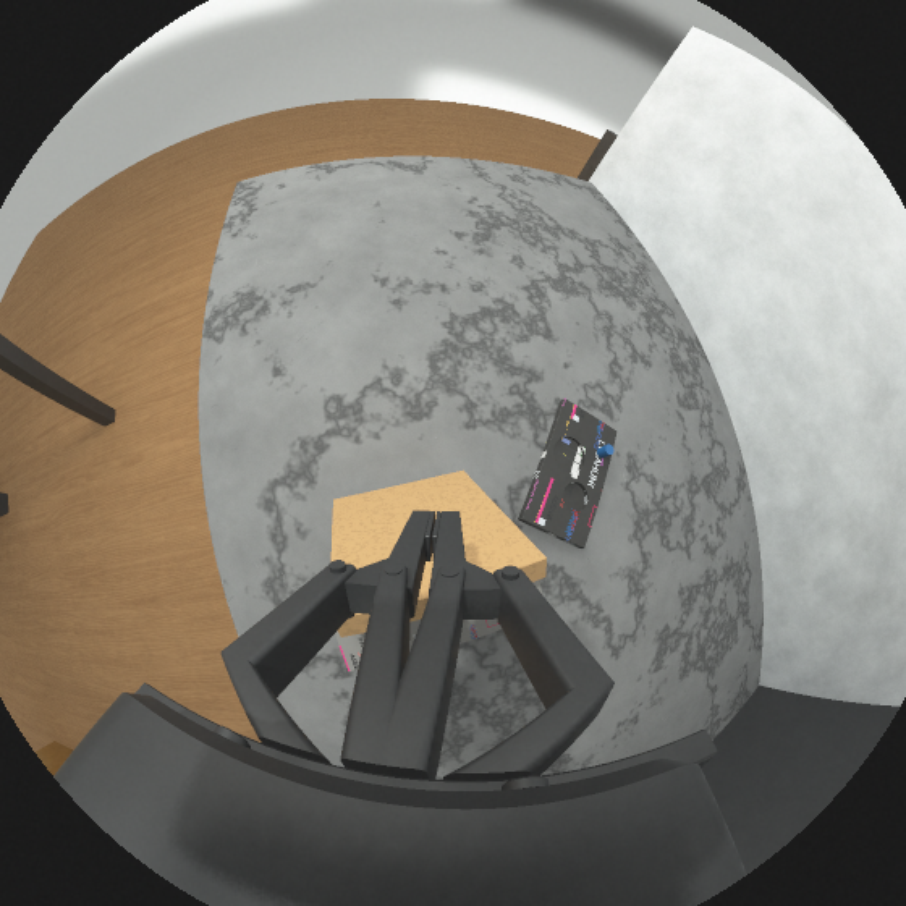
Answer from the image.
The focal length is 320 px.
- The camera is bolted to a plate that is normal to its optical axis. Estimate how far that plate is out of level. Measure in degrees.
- roughly 18°
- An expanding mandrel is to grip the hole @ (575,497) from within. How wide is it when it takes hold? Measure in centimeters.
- roughly 2.9cm
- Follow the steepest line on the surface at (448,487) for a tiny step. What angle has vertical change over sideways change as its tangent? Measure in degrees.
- roughly 58°
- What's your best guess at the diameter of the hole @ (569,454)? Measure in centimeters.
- roughly 3.6cm
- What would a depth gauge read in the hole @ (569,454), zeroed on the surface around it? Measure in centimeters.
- roughly 0.4cm
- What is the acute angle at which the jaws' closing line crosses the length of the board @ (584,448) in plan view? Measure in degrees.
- roughly 66°
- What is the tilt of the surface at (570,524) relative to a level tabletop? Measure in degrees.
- roughly 0°
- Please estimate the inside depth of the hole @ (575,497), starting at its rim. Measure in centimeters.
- roughly 0.5cm
